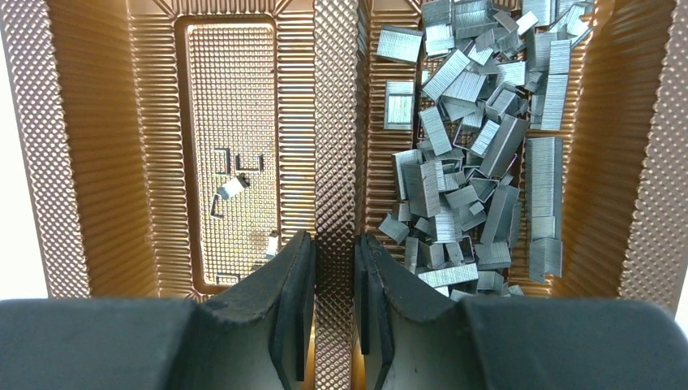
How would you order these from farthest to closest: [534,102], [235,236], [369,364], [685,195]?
[235,236], [534,102], [685,195], [369,364]

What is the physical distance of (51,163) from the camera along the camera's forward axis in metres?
0.137

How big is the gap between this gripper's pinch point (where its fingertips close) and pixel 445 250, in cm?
5.8

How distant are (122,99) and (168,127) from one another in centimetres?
2.2

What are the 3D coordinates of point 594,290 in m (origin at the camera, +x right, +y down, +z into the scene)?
(0.107, 0.040, 0.147)

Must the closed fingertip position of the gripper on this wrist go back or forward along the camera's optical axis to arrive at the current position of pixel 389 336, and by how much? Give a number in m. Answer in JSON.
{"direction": "back", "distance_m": 0.083}

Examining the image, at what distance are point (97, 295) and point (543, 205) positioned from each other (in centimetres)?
20.4

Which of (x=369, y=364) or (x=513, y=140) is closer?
(x=369, y=364)

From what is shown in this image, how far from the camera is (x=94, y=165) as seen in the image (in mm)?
148

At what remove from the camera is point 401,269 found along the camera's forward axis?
0.327 ft

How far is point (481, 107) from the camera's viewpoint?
15.5cm

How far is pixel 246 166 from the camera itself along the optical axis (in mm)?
173

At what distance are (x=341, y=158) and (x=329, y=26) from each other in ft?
0.140

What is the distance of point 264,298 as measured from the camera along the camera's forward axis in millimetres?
77

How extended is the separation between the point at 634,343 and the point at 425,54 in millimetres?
145

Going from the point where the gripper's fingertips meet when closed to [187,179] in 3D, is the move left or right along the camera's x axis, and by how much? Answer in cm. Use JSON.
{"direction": "left", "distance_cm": 7.4}

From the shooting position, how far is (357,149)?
0.404 ft

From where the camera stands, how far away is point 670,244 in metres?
0.128

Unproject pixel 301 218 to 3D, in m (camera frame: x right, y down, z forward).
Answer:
(-0.020, 0.012, 0.177)

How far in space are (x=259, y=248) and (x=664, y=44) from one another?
0.602 feet

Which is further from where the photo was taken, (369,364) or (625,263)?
(625,263)

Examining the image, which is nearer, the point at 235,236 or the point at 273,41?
the point at 273,41

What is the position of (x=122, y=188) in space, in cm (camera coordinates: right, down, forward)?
(-10.3, -0.3, 16.4)

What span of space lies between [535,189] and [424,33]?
86mm

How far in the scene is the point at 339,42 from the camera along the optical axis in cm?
11.4

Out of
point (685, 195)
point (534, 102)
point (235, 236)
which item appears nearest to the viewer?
point (685, 195)

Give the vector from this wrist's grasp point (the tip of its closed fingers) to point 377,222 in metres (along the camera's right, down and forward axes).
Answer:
(0.021, -0.005, 0.023)
